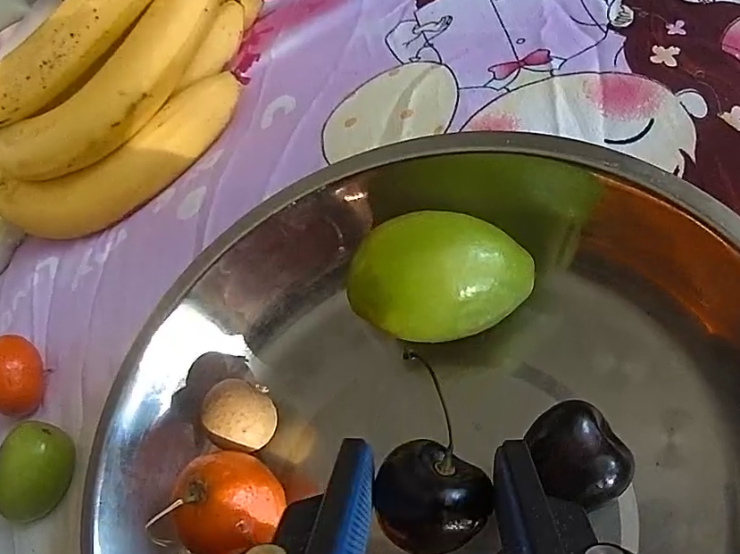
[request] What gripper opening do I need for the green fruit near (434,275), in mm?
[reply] 38mm
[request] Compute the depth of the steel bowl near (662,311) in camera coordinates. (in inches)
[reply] 5.9in
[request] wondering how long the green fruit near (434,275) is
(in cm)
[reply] 5.4cm
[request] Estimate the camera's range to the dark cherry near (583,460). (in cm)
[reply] 12.5cm
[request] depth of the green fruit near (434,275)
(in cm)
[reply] 15.0cm
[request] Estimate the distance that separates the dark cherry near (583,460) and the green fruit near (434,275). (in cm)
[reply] 6.3cm
